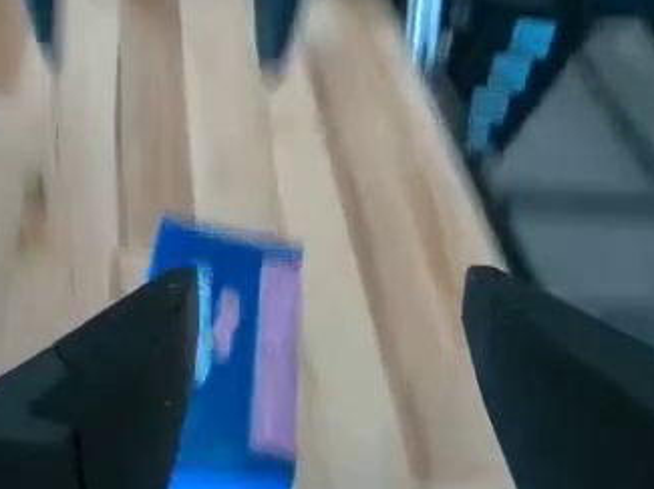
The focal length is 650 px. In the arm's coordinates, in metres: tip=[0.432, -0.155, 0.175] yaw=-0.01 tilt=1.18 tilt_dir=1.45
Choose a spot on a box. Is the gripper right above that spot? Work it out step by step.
Box: at (230, 345)
Going straight down, the gripper lands at: (262, 447)
Gap right in the picture ≈ -0.009 m
Gap up in the picture ≈ 0.025 m
Picture right, in the arm's axes = (cos(yaw), sin(yaw)) = (cos(-0.01), sin(-0.01)) = (1.000, -0.010)
Picture up, in the arm's axes = (-sin(yaw), cos(yaw)) = (0.010, 1.000)
Move = gap right × picture right + gap up × picture up = -0.009 × (1.000, -0.010) + 0.025 × (0.010, 1.000) = (-0.009, 0.025) m
Target = tip + move = (0.432, -0.155) + (-0.009, 0.025) = (0.423, -0.130) m
Distance to move = √((-0.009)² + 0.025²) = 0.027 m
Lined up (within 0.02 m)? 0.027 ≥ 0.02, so no
